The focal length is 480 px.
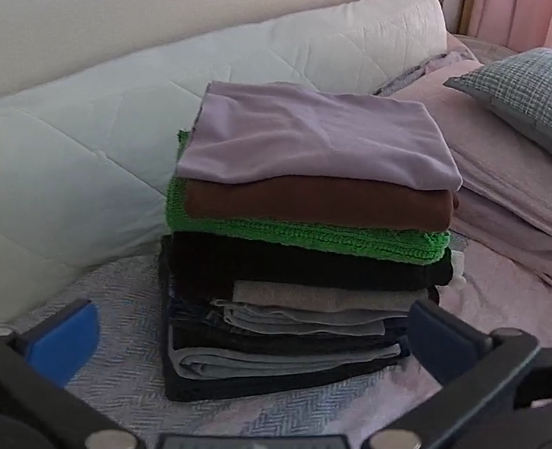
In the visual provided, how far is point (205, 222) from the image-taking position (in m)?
0.445

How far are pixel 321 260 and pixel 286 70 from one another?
1.960 ft

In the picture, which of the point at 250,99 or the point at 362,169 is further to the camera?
the point at 250,99

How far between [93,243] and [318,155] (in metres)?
0.395

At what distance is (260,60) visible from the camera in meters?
0.924

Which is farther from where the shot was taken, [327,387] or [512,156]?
[512,156]

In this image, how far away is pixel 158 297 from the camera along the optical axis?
663mm

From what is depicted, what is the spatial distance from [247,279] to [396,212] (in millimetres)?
159

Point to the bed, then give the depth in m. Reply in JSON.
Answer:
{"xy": [528, 294], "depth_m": 0.708}

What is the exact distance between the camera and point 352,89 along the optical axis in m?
1.087

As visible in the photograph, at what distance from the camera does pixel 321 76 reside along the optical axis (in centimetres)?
102.3

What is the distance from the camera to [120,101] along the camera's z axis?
68.9cm

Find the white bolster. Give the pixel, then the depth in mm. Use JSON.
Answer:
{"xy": [41, 171], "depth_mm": 600}

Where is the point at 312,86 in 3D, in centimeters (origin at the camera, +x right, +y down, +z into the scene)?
(7.9, -29.2, 100.0)

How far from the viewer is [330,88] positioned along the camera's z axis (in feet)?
3.402

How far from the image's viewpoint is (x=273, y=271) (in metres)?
0.479

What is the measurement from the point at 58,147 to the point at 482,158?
0.679m

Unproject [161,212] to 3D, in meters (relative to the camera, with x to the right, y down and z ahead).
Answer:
(-0.177, -0.018, 0.740)

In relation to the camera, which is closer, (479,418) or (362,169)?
(479,418)
